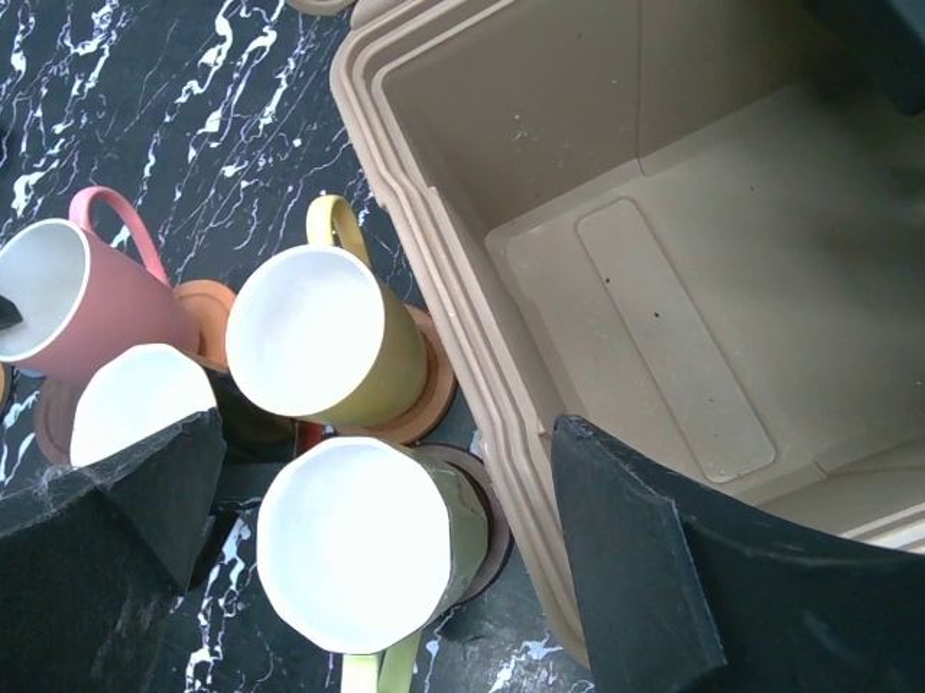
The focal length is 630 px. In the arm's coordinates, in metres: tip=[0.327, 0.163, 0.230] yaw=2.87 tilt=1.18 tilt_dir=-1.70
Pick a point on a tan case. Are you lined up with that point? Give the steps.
Tan case: pixel (713, 273)
Going straight down, the gripper lands at: (525, 487)
Offset right in the image: about 0.109 m
Offset up in the image: about 0.108 m
Image right, in the arm's axes = (cos(yaw), sin(yaw)) = (cos(2.87), sin(2.87)) = (-0.963, 0.268)
Image up, in the arm's axes = (-sin(yaw), cos(yaw)) = (-0.268, -0.963)
Move = offset right * image right + offset up * image up = 0.109 * (-0.963, 0.268) + 0.108 * (-0.268, -0.963) = (-0.134, -0.075) m
Target = tip + move = (0.327, 0.163) + (-0.134, -0.075) = (0.193, 0.088) m
Distance to move = sqrt((-0.134)^2 + (-0.075)^2) = 0.154 m
Lined up (within 0.02 m)? 0.154 >= 0.02, so no
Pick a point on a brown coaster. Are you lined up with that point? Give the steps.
Brown coaster: pixel (419, 419)
Going straight down, the gripper lands at: (525, 487)
Offset right in the image: about -0.057 m
Offset up in the image: about 0.039 m
Image right, in the arm's axes = (cos(yaw), sin(yaw)) = (cos(2.87), sin(2.87)) = (-0.963, 0.268)
Image up, in the arm's axes = (-sin(yaw), cos(yaw)) = (-0.268, -0.963)
Move = offset right * image right + offset up * image up = -0.057 * (-0.963, 0.268) + 0.039 * (-0.268, -0.963) = (0.044, -0.053) m
Target = tip + move = (0.327, 0.163) + (0.044, -0.053) = (0.371, 0.110) m
Distance to move = sqrt(0.044^2 + (-0.053)^2) = 0.069 m
Lined up (within 0.02 m)? 0.069 >= 0.02, so no
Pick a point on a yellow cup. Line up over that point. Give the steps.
Yellow cup: pixel (325, 345)
Going straight down, the gripper lands at: (525, 487)
Offset right in the image: about -0.069 m
Offset up in the image: about 0.058 m
Image right, in the arm's axes = (cos(yaw), sin(yaw)) = (cos(2.87), sin(2.87)) = (-0.963, 0.268)
Image up, in the arm's axes = (-sin(yaw), cos(yaw)) = (-0.268, -0.963)
Move = offset right * image right + offset up * image up = -0.069 * (-0.963, 0.268) + 0.058 * (-0.268, -0.963) = (0.051, -0.074) m
Target = tip + move = (0.327, 0.163) + (0.051, -0.074) = (0.378, 0.089) m
Distance to move = sqrt(0.051^2 + (-0.074)^2) = 0.090 m
Lined up before moving (within 0.02 m)? 0.090 >= 0.02, so no
